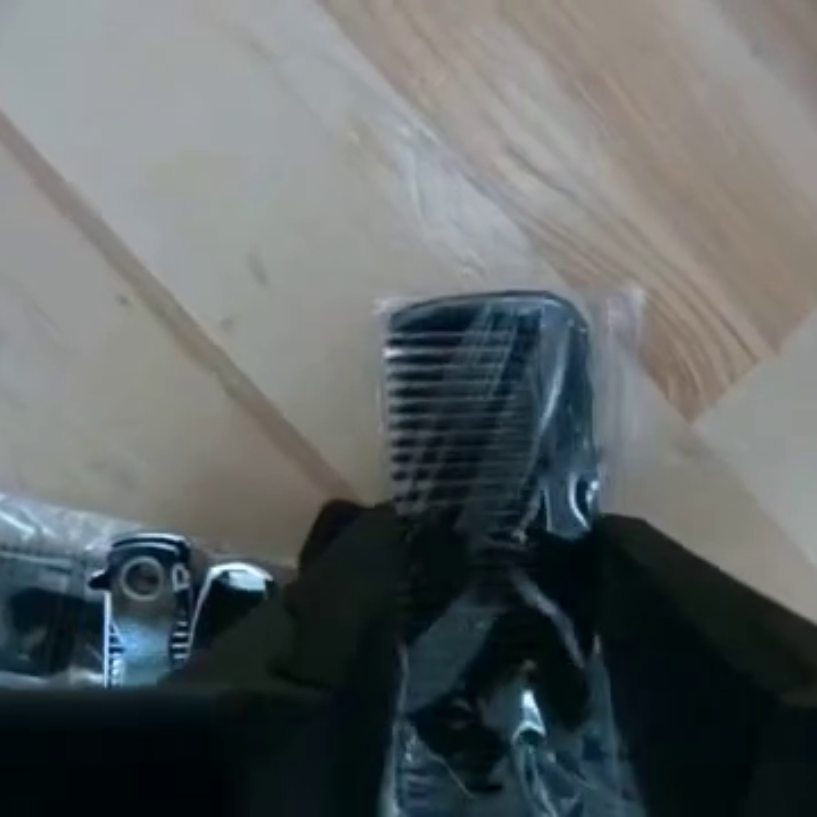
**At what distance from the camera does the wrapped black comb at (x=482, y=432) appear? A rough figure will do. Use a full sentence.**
The camera sees the wrapped black comb at (x=482, y=432) at a depth of 9 centimeters.

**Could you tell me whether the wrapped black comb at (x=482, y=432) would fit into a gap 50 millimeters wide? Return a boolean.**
True

